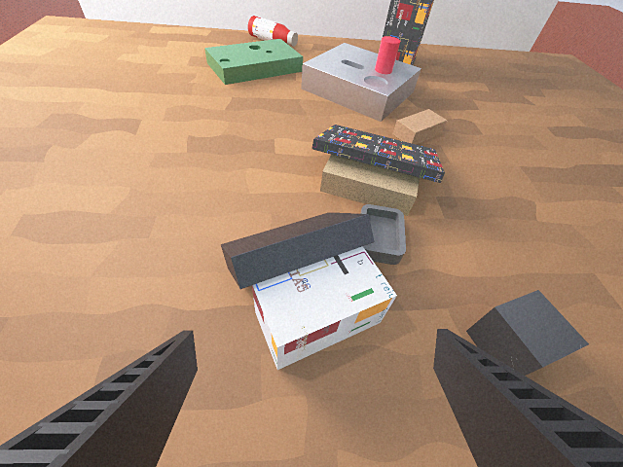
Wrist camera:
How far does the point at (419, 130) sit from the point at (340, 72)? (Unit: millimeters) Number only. 199
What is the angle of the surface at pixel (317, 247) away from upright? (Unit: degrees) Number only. 44
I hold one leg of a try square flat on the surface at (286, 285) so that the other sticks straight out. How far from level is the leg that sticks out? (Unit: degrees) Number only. 90
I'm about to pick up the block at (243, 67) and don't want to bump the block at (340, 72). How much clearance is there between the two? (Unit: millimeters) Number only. 47
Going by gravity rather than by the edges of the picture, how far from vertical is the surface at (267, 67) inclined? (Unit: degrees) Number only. 1
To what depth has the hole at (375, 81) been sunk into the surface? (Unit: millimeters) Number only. 5
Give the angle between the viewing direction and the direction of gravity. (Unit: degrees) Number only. 40
